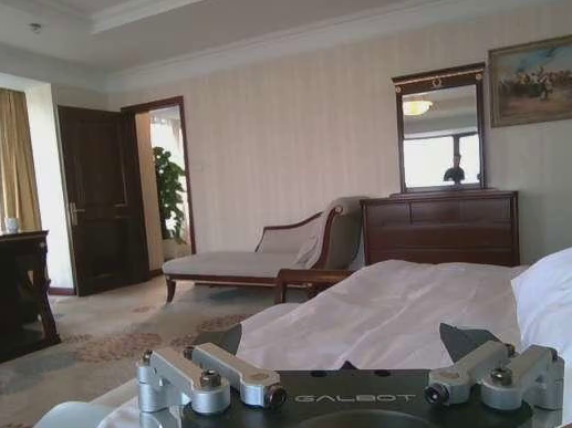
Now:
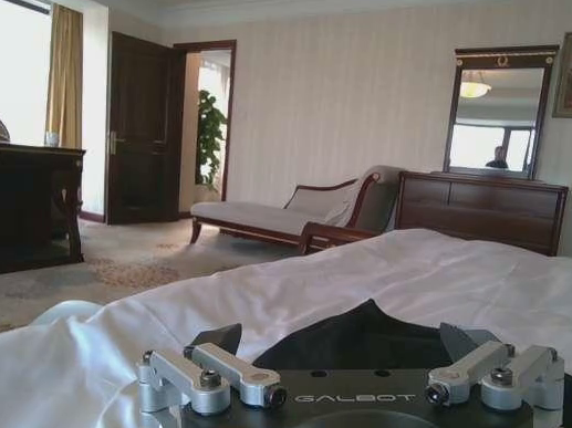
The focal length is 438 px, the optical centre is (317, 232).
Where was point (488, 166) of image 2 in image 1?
[445, 178]
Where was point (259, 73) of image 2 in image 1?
[210, 124]
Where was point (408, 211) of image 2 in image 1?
[375, 236]
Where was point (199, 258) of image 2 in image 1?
[179, 316]
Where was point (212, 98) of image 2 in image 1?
[167, 153]
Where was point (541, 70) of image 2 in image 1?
[473, 86]
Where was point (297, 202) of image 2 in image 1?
[266, 244]
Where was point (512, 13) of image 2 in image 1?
[438, 38]
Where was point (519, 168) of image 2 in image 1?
[471, 179]
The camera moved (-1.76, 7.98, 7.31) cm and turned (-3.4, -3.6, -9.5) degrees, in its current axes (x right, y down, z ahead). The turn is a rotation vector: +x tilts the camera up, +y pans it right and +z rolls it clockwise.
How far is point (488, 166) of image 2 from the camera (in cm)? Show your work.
Same point in image 1: (445, 178)
Lens distortion: small
Corrected for the turn = (445, 178) rotated by (3.4, 3.6, 9.5) degrees = (486, 175)
Parallax in y = 175 - 166 = 9 px, too small to triangulate
Estimated depth: about 333.0 cm
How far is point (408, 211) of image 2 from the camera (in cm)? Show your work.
Same point in image 1: (375, 236)
Lens distortion: small
Corrected for the turn = (375, 236) rotated by (3.4, 3.6, 9.5) degrees = (404, 222)
Parallax in y = 222 - 211 = 11 px
Pixels from centre = 222 - 232 = -10 px
Depth = (focal length * move down - pixels from centre * move ahead) / parallax = (438 * 7.98 - (-10) * 7.31) / 11 = (3495.24 - (-73.1)) / 11 = 3568.34 / 11 = 324.4 cm
